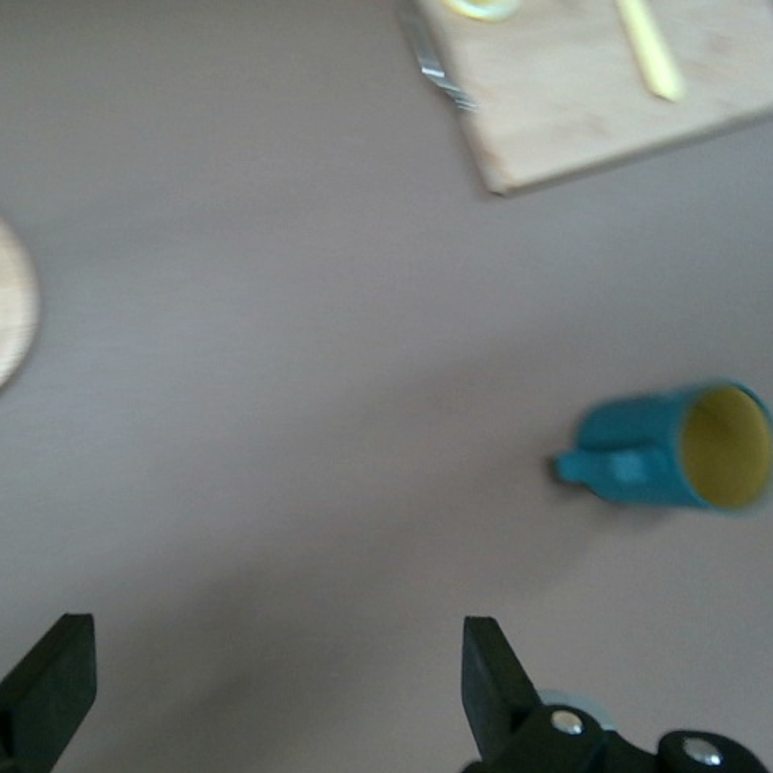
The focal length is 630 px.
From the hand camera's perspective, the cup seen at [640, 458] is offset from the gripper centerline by 0.004 m up.
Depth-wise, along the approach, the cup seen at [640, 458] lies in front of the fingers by 0.215 m.
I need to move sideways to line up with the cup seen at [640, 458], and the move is 0.204 m right.
